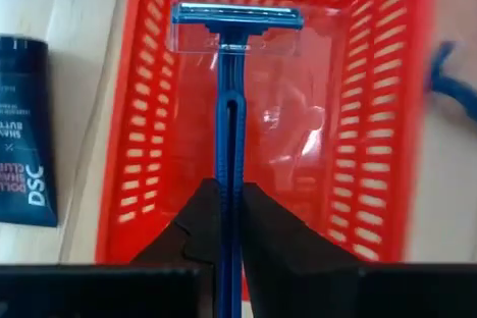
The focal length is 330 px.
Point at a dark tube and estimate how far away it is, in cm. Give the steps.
Position in the image: (18, 191)
Edge pixels: (18, 222), (27, 38)
Span in pixels = sqrt((27 - 18)^2 + (222 - 38)^2) = 184 px
Physical span ≈ 10.0 cm
Distance from the camera = focal length * physical span / span in pixels = 330 * 10.0 / 184 = 17.9 cm
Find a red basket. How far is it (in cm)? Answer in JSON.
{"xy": [348, 195], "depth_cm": 15.7}
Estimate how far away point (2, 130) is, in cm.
17.0
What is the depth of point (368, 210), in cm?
14.0
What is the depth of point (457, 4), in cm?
17.8
